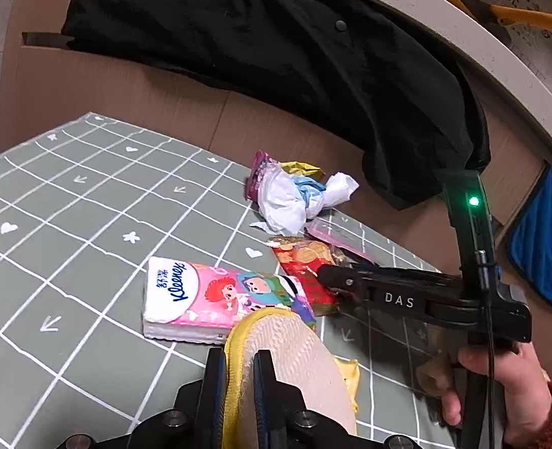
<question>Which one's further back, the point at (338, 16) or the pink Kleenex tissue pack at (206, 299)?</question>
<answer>Farther: the point at (338, 16)</answer>
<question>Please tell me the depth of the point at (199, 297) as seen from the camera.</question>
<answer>Around 172 mm.</answer>
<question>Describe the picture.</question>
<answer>A grey-green grid-patterned surface holds a pink Kleenex pack, crumpled wrappers and a red packet, with a yellow-edged pale item at the near gripper, a hand holding a black device marked DAS on the right, and black fabric behind.</answer>
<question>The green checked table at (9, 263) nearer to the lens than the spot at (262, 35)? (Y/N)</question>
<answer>Y.</answer>
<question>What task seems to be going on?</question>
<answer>Someone seems to be using hand-held grippers to pick up or tidy items on a table.</answer>
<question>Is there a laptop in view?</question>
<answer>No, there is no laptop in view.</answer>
